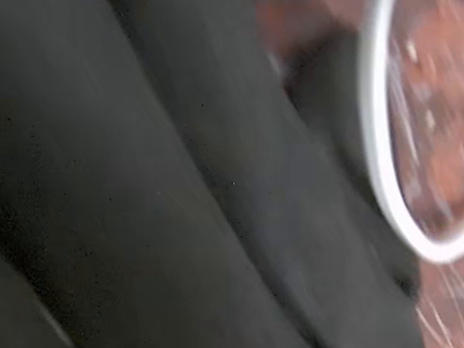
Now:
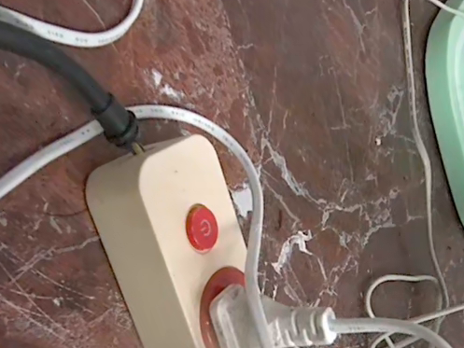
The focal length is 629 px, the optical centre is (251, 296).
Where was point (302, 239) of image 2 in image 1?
out of view
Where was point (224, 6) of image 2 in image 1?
out of view
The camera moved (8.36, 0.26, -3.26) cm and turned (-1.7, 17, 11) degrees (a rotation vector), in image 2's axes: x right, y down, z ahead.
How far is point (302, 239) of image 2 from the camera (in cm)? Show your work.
Same point in image 1: out of view, so can't triangulate
Depth by eye ~ 34.5 cm
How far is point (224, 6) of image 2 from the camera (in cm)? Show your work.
Same point in image 1: out of view, so can't triangulate
Depth by eye ~ 30.0 cm
